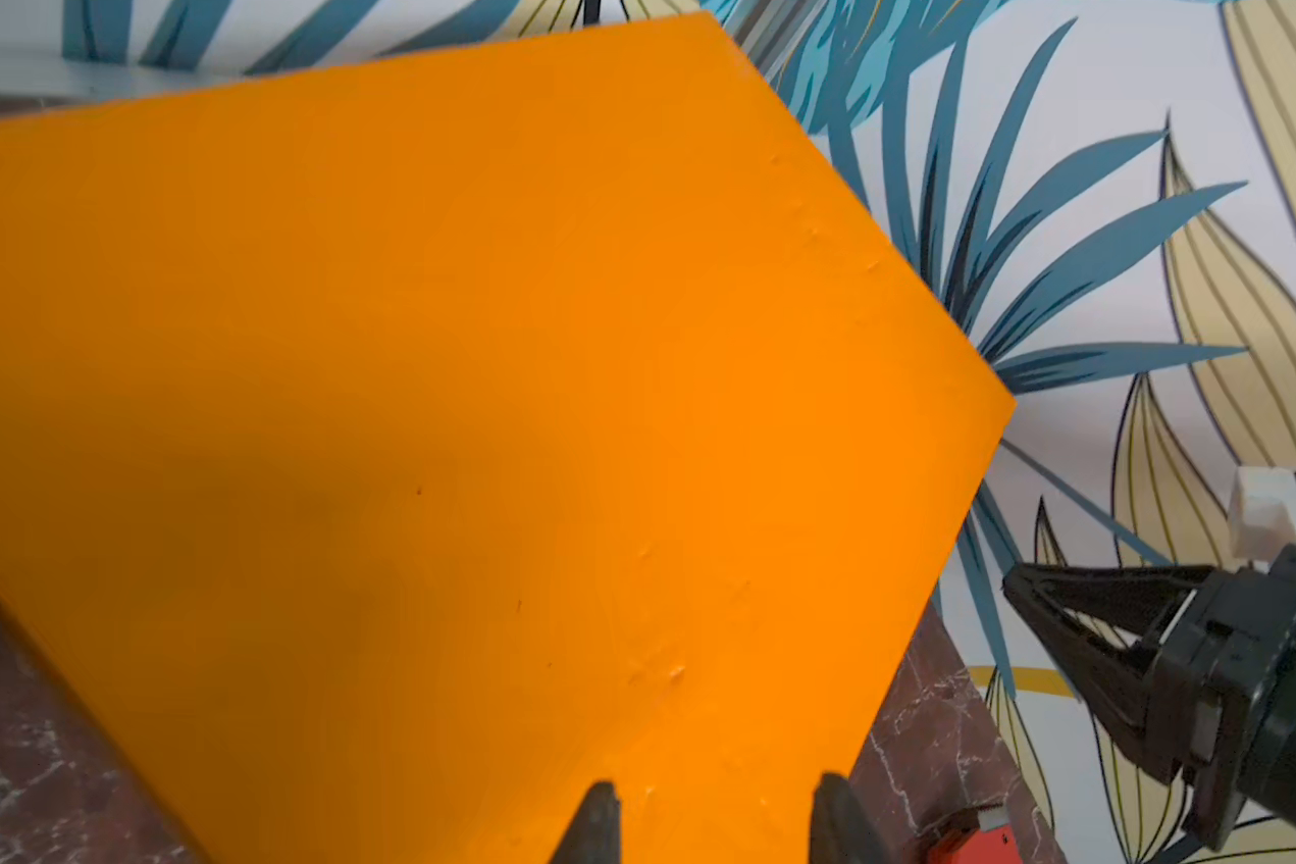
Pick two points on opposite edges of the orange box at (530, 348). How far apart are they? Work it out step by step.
Physical size ≈ 32.4 cm
Opposite edges: (91, 714), (798, 127)
Size in the image = sqrt((798 - 91)^2 + (714 - 127)^2) = 919 px
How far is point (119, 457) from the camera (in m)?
0.139
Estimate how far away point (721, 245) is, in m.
0.277
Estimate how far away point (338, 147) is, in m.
0.197
